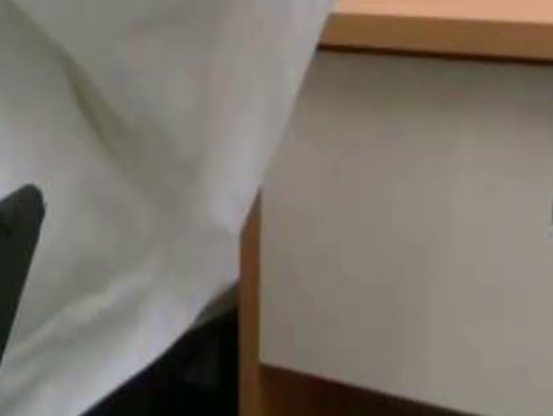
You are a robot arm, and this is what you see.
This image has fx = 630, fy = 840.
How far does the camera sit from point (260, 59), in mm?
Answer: 215 mm
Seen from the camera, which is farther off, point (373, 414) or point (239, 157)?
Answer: Point (373, 414)
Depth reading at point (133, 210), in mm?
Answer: 231 mm
